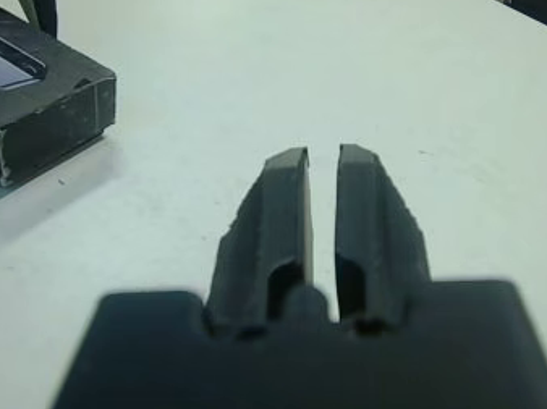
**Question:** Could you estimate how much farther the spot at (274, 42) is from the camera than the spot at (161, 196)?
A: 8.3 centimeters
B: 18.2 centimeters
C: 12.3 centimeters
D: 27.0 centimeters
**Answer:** C

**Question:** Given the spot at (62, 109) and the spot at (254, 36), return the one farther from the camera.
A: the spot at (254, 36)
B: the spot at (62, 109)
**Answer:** A

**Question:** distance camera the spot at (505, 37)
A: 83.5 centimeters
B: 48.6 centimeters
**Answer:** B

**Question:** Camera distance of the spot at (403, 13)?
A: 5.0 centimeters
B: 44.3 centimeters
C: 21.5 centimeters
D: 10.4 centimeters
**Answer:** B

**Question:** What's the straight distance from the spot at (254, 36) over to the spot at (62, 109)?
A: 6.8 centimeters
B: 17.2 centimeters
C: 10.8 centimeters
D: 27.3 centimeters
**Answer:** B

